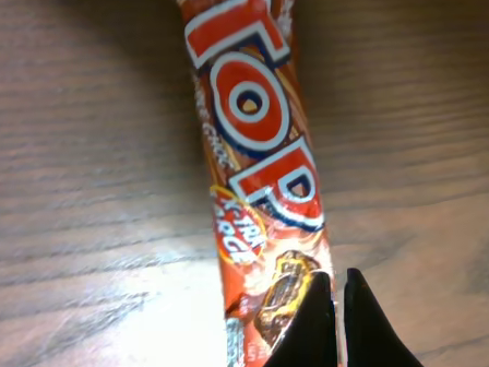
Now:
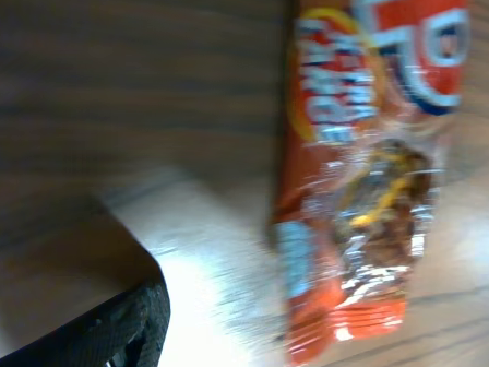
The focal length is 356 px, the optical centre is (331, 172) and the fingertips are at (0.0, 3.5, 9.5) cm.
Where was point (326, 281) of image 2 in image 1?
[253, 360]
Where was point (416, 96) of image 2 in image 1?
[293, 223]
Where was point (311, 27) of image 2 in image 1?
[214, 196]
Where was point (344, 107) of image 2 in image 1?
[242, 241]
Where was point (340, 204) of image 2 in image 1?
[262, 303]
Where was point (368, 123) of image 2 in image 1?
[262, 247]
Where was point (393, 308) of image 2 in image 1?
out of view
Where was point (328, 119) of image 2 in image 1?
[237, 249]
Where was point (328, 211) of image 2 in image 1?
[255, 309]
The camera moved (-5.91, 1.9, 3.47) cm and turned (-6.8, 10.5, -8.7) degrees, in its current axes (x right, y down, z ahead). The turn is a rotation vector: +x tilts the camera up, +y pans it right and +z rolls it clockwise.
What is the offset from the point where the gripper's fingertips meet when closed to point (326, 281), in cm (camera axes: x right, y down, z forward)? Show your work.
In image 1: (253, 360)
Lens distortion: small
With the camera's turn undone = (253, 360) rotated by (6.8, -10.5, 8.7) degrees = (162, 300)
Disparity in x = 162 − 326 = -164 px
Pixels from centre = 162 − 331 = -169 px
Depth = (focal length × move right − pixels from centre × move ahead) / disparity = (356 × (-5.91) − (-169) × 3.47) / (-164) = (-2103.96 − (-586.43)) / (-164) = -1517.53 / (-164) = 9.3 cm
Right of the camera = (x − centre x) × depth / focal length = (326 − 331) × 9.3 / 356 = -0.1 cm
Down from the camera = (y − centre y) × depth / focal length = (281 − 172) × 9.3 / 356 = 2.8 cm
From the fingertips = (right, down, depth) − fingertips = (-0.1, 2.8, 9.3) − (0.0, 3.5, 9.5) = (-0.1, -0.7, -0.2) cm
Is that point where the fingertips would close? yes
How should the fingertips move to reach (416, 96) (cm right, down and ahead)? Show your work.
In image 1: (293, 223)
Lens distortion: small
With the camera's turn undone = (293, 223) rotated by (6.8, -10.5, 8.7) degrees = (221, 170)
Disparity in x = 221 − 416 = -195 px
Pixels from centre = 221 − 331 = -110 px
Depth = (focal length × move right − pixels from centre × move ahead) / disparity = (356 × (-5.91) − (-110) × 3.47) / (-195) = (-2103.96 − (-381.7)) / (-195) = -1722.26 / (-195) = 8.8 cm
Right of the camera = (x − centre x) × depth / focal length = (416 − 331) × 8.8 / 356 = 2.1 cm
Down from the camera = (y − centre y) × depth / focal length = (96 − 172) × 8.8 / 356 = -1.9 cm
From the fingertips = (right, down, depth) − fingertips = (2.1, -1.9, 8.8) − (0.0, 3.5, 9.5) = (2.1, -5.4, -0.7) cm
Is that point where the fingertips would close? no
